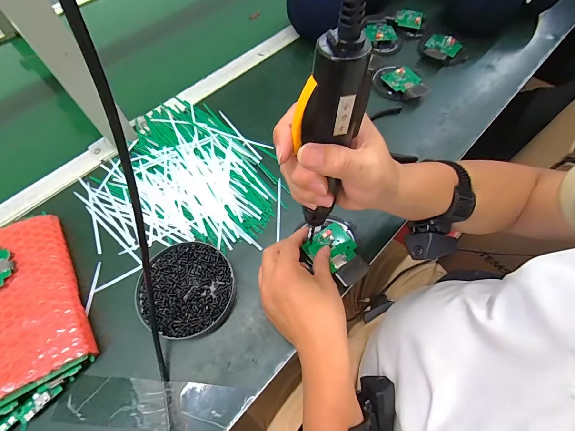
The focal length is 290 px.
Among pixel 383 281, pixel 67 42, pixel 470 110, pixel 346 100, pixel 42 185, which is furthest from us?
pixel 383 281

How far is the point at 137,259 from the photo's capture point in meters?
0.377

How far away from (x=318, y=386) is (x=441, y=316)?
0.167 m

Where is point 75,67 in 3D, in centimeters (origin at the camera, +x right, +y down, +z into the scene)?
(-25.9, -18.1, 35.2)

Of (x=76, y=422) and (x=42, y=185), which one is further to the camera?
(x=42, y=185)

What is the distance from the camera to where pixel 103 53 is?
644mm

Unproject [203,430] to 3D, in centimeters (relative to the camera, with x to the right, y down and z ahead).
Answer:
(-8.7, 22.1, 29.7)

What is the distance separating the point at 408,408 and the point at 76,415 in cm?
34.7

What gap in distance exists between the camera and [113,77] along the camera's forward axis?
2.248 ft

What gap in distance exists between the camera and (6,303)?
1.038 feet

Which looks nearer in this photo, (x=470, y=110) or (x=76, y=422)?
(x=76, y=422)

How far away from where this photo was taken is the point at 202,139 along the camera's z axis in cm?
46.4

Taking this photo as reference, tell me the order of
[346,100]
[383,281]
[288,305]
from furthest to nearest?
[383,281] → [288,305] → [346,100]

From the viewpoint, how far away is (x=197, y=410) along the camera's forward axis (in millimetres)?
304

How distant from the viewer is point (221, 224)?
393 millimetres

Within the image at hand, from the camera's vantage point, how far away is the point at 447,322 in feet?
1.047

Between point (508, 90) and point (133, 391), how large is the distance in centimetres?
73.3

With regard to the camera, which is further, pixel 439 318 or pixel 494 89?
pixel 494 89

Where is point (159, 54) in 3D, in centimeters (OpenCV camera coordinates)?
(-30.3, -38.1, 68.5)

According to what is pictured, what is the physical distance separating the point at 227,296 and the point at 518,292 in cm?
29.7

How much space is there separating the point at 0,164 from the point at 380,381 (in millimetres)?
757

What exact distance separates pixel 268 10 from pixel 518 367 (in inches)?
28.47

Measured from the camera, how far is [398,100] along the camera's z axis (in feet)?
1.645
